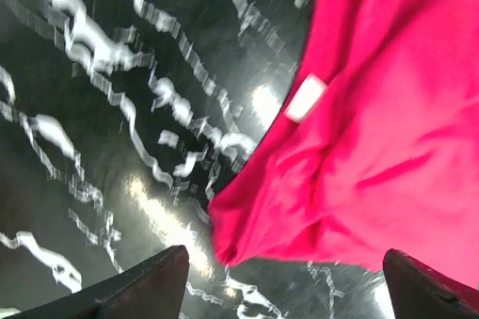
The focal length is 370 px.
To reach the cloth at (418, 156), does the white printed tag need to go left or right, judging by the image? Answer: Right
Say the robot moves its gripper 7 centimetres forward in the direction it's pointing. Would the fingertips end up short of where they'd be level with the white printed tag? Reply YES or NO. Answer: YES
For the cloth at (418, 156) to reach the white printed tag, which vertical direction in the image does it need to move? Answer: Up
